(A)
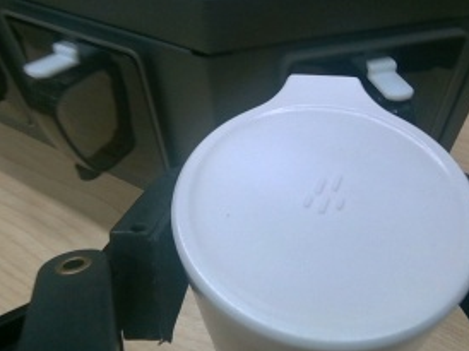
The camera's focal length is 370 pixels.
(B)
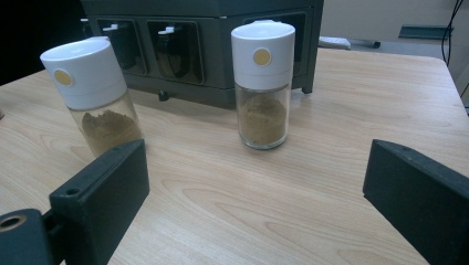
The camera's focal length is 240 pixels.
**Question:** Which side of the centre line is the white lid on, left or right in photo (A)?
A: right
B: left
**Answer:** A: right

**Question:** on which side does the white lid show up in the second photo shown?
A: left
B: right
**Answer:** A: left

